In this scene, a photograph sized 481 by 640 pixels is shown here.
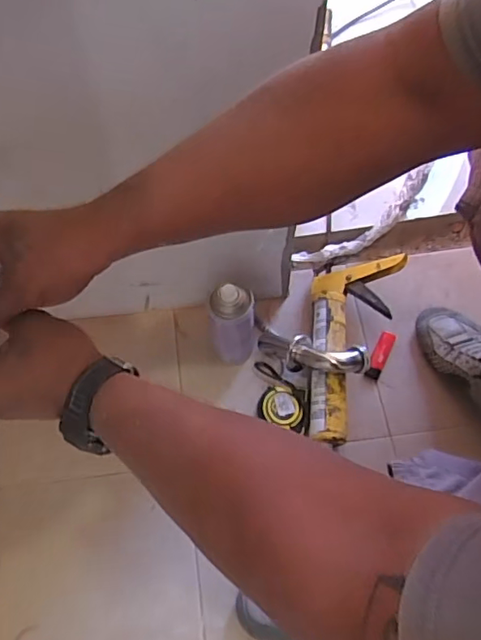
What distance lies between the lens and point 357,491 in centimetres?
28.9

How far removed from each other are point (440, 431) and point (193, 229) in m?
0.589

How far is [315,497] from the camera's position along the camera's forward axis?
0.946 ft

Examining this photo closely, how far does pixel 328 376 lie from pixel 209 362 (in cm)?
21.4

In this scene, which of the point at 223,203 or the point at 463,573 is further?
the point at 223,203

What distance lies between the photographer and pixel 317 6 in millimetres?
491

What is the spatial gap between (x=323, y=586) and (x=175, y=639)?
0.577 m

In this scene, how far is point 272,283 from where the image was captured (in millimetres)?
936

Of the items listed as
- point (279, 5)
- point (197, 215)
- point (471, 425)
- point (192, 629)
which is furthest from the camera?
point (471, 425)

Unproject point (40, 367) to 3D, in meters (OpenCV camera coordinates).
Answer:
(-0.150, 0.035, 0.412)

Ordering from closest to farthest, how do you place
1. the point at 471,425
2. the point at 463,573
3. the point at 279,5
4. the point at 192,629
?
the point at 463,573 < the point at 279,5 < the point at 192,629 < the point at 471,425

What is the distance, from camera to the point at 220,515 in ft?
1.003

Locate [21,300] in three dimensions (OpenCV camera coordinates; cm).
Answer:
(-15.6, -1.4, 39.3)

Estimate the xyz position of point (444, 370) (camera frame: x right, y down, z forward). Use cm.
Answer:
(31.2, 7.7, 85.3)

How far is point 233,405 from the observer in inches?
35.79

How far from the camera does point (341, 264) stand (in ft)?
3.103

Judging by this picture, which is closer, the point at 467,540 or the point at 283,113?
the point at 467,540

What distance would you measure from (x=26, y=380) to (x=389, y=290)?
0.702 m

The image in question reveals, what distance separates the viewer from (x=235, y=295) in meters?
0.744

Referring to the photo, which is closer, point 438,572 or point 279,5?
point 438,572

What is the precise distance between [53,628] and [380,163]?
71.8cm

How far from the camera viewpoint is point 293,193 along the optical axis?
394 mm

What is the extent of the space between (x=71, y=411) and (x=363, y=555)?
0.763ft
